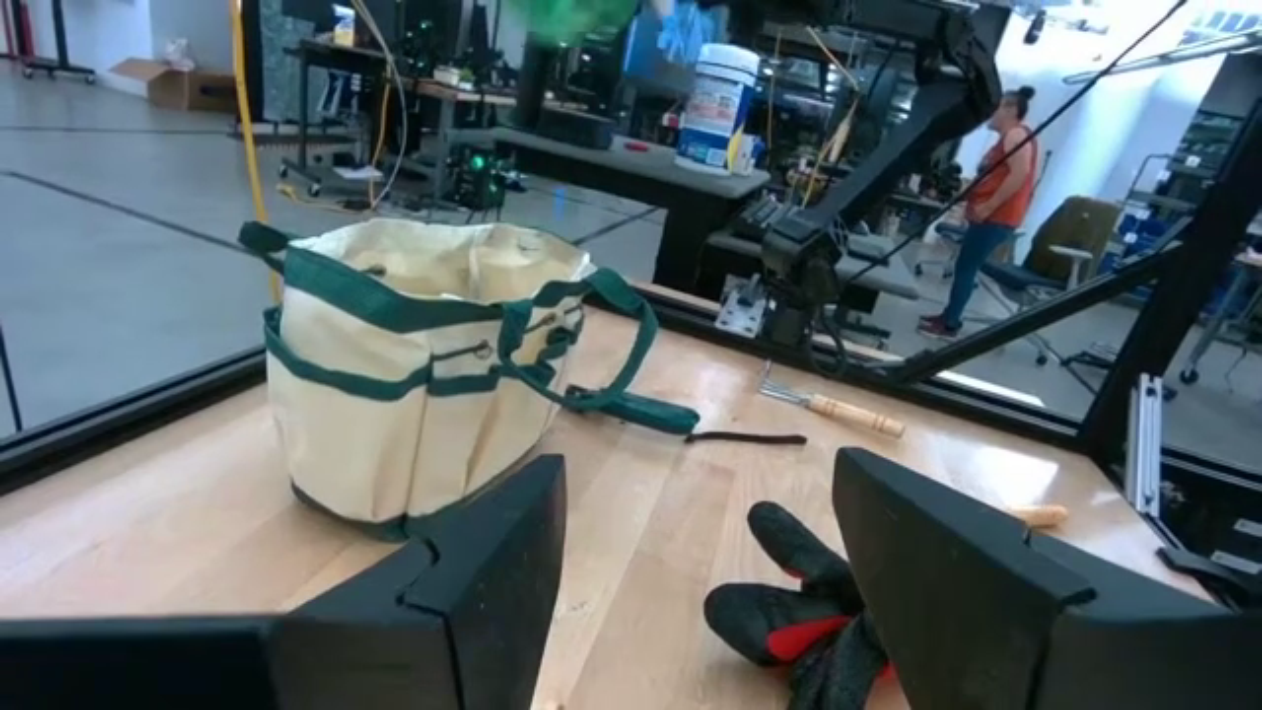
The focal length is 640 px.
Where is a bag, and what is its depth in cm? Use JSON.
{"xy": [422, 328], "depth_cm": 29.9}
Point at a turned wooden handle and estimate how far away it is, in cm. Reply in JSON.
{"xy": [821, 405], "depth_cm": 63.8}
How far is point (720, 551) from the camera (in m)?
0.403
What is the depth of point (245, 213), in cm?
357.5
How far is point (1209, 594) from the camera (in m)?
0.483
